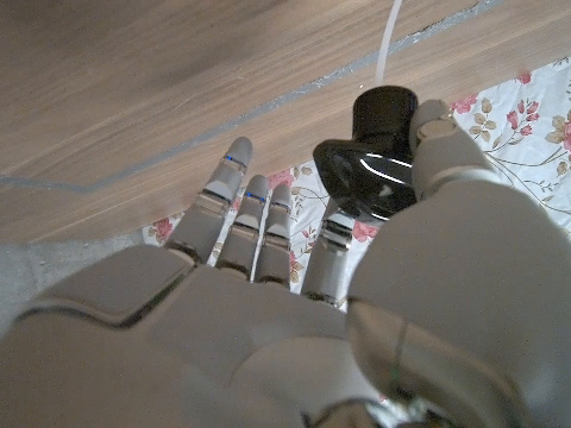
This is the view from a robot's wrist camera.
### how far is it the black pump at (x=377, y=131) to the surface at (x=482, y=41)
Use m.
about 0.308 m

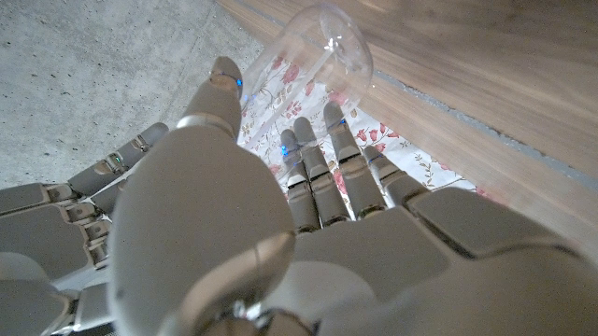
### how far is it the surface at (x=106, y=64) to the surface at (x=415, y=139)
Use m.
about 0.768 m

